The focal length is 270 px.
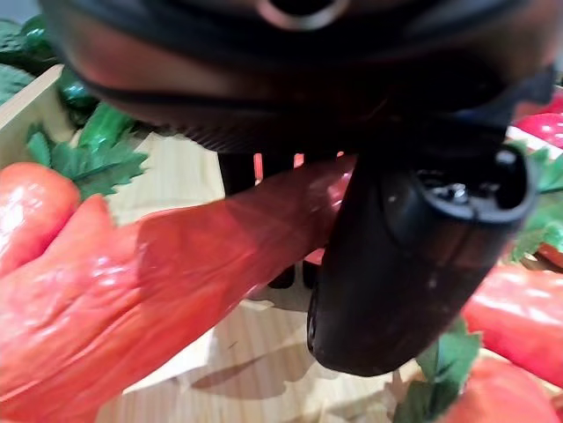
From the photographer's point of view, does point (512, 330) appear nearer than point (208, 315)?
No

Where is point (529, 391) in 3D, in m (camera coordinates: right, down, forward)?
(0.080, 0.057, 0.090)

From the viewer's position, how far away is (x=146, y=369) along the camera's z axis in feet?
0.25

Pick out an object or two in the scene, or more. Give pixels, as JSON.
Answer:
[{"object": "carrot", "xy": [175, 273]}]

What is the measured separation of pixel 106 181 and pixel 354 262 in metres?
0.20

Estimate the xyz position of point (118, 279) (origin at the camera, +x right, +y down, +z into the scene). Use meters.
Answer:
(-0.045, 0.015, 0.070)

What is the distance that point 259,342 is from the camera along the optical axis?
119 millimetres

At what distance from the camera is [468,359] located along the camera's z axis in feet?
0.32

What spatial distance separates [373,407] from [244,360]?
5.4cm

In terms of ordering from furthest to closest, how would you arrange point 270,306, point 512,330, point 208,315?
point 270,306 > point 512,330 > point 208,315

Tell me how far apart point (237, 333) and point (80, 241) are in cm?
7.2

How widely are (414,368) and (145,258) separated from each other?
111 millimetres

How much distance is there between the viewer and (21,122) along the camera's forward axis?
0.16 metres

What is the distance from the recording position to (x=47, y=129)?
0.604 ft

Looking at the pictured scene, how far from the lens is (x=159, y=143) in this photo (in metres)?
0.23

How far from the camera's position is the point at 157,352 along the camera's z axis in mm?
75

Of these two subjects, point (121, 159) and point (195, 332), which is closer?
point (195, 332)

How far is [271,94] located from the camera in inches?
1.91
